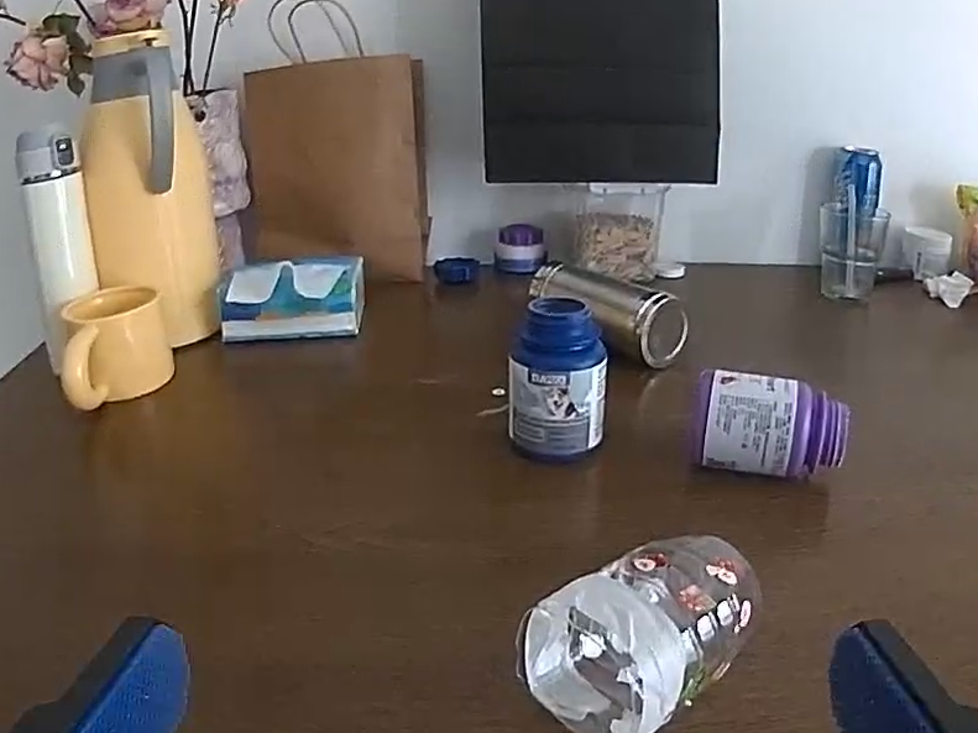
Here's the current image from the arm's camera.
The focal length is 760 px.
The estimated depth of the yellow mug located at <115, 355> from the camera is 56.6 cm.
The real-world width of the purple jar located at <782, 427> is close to 6.2 cm.
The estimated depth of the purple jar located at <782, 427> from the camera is 44.0 cm.
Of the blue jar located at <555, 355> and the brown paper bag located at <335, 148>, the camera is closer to the blue jar.
